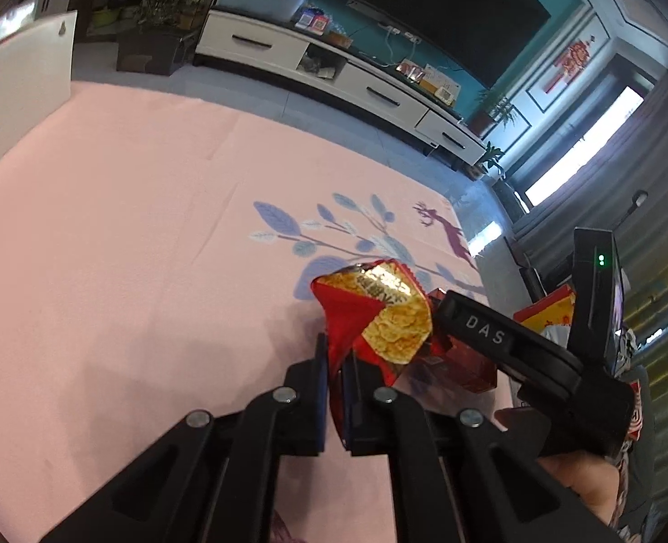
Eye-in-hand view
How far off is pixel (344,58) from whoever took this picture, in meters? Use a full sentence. Pixel (344,58) sits 1.258 meters from the camera.
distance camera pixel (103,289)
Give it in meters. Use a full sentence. The camera sees pixel (103,289) at a depth of 0.125 meters.
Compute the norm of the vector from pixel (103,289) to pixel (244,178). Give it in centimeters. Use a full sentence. From pixel (103,289) to pixel (244,178) it is 15.2 centimeters.
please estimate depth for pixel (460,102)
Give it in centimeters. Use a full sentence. Pixel (460,102) has a depth from the camera of 168.8 centimeters.
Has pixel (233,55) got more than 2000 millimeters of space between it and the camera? no
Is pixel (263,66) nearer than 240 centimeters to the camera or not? yes
